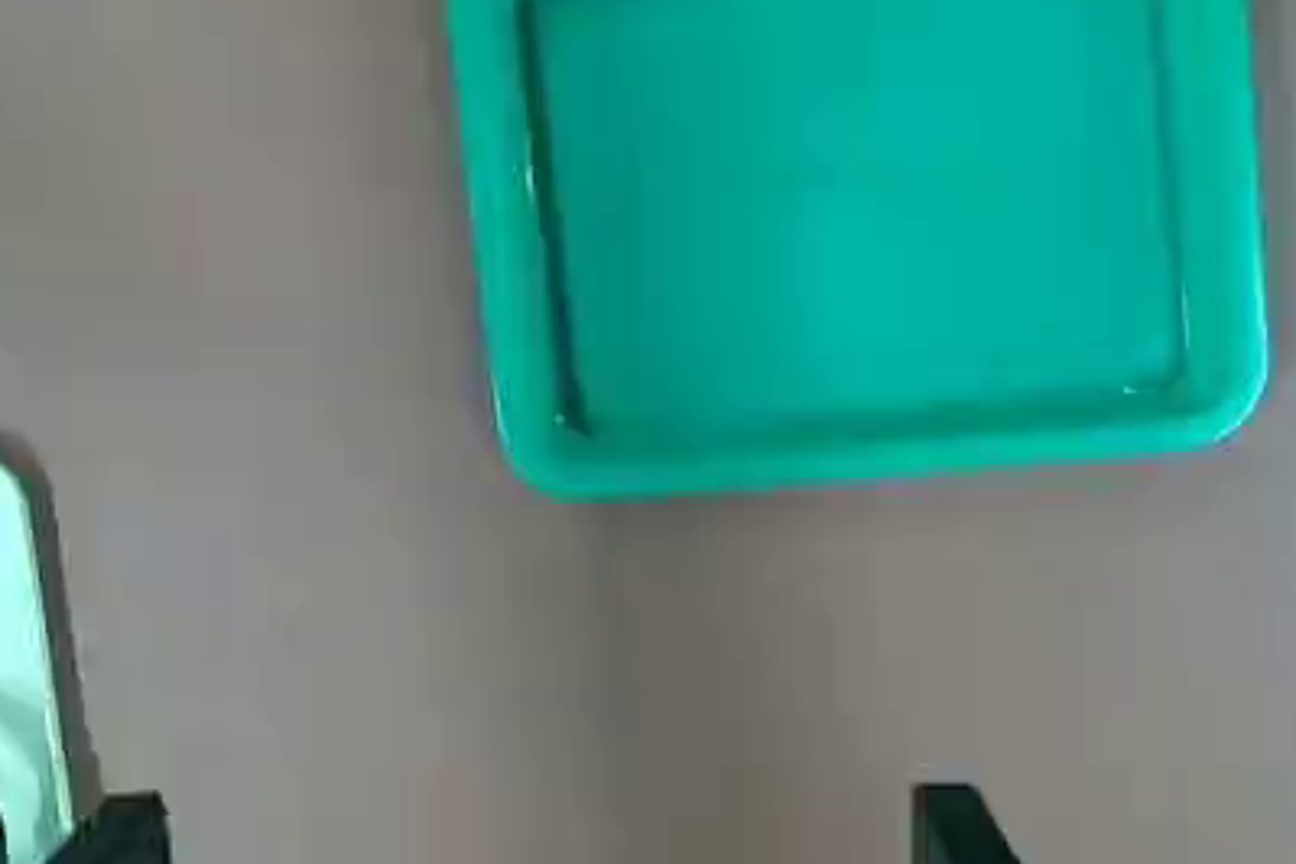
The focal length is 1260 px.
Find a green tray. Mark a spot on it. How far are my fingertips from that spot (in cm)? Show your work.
Where the fingertips would meet: at (552, 793), depth ≈ 15.6 cm
Green tray: at (865, 167), depth ≈ 56.7 cm
Forward = object depth − fingertip depth = 56.7 − 15.6 = 41.1 cm
Right of the fingertips ≈ 11.9 cm
Down from the fingertips ≈ -13.8 cm
Total distance = √(forward² + right² + down²) = √(41.1² + 11.9² + (-13.8)²) = 45.0 cm
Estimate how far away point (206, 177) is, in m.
0.611
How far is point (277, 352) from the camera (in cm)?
61.5
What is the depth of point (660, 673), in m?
0.604
